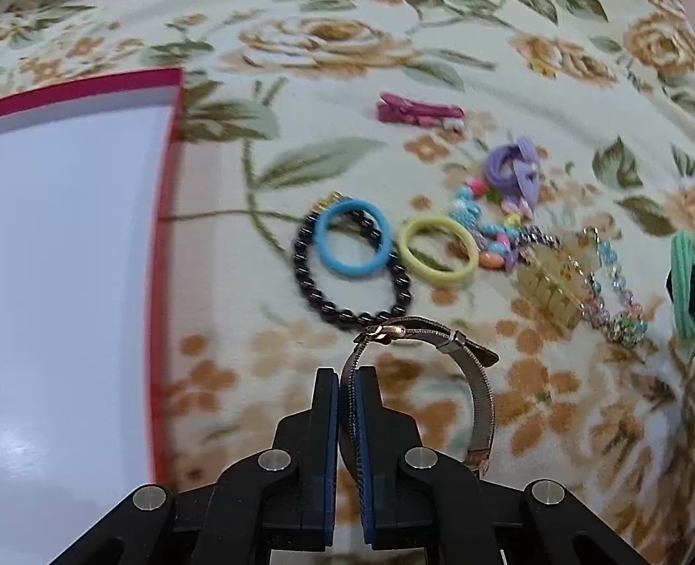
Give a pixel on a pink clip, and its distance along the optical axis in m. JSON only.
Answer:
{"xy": [421, 113], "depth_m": 0.249}

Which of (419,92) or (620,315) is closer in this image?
(620,315)

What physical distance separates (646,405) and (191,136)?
291 mm

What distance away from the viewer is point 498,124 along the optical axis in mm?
261

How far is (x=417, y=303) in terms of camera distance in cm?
17.6

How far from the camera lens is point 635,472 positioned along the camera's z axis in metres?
0.128

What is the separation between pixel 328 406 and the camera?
9.7 cm

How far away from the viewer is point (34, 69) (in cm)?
26.4

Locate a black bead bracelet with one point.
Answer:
(339, 297)

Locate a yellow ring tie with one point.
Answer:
(438, 250)

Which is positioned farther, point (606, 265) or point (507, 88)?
point (507, 88)

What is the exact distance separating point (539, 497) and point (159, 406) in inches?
4.92

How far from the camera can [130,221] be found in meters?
0.186

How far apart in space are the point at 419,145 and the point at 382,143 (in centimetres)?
2.4

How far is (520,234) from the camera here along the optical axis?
20.5 centimetres

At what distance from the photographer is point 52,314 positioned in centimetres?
15.2

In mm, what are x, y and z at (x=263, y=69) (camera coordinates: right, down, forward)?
(-62, -157, 268)

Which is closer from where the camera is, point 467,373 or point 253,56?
point 467,373

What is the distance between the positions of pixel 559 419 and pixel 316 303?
11.3 cm

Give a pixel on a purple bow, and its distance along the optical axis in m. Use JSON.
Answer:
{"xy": [514, 168], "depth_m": 0.208}

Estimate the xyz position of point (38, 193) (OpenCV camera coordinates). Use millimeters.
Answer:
(-182, -51, 185)

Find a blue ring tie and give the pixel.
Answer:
[353,247]

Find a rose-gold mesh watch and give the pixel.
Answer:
[468, 366]
